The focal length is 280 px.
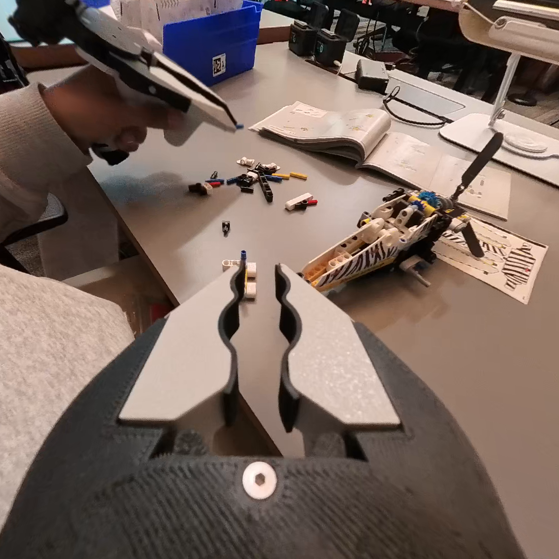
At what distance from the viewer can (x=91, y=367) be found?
172mm

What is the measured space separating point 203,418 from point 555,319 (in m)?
0.334

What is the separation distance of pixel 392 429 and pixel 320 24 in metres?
0.928

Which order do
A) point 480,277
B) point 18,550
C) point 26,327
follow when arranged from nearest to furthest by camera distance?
1. point 18,550
2. point 26,327
3. point 480,277

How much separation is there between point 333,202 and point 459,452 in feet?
1.039

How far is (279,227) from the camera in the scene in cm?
30.8

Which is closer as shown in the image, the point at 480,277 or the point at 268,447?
the point at 268,447

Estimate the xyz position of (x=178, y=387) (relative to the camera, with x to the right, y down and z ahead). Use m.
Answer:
(-0.026, 0.028, 0.068)

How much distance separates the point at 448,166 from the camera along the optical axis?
429mm

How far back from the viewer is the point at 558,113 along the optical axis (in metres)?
2.797

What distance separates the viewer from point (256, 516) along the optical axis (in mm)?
44

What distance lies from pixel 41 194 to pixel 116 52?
178mm

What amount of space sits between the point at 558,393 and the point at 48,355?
1.186 feet

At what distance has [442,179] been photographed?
0.404 m

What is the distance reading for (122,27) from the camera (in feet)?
0.848

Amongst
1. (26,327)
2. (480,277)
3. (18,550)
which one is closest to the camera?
(18,550)

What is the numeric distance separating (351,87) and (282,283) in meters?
0.658

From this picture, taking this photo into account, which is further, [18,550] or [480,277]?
[480,277]

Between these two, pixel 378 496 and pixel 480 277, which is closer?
pixel 378 496

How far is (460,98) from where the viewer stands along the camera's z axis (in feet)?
2.074

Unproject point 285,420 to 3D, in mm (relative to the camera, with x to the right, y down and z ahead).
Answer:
(2, 41, 78)

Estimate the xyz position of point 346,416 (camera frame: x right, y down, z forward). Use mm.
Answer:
(15, 32, 65)

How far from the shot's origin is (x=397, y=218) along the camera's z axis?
251 mm
